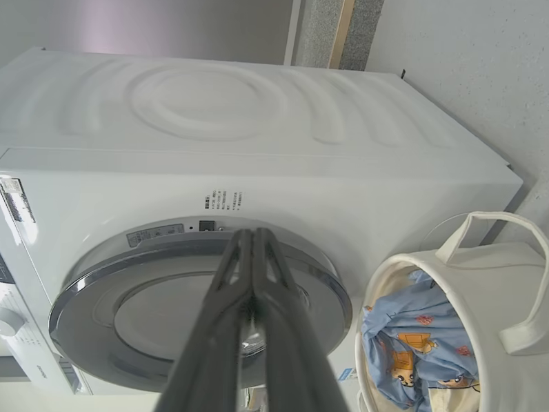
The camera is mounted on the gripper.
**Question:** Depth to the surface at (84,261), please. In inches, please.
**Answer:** 17 in

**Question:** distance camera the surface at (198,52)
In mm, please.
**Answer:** 1175 mm

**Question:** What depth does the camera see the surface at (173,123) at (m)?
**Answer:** 0.48 m

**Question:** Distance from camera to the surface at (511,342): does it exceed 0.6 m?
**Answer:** no

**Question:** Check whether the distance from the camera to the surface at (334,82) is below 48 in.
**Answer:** yes

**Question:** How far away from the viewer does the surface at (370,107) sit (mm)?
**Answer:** 634 mm

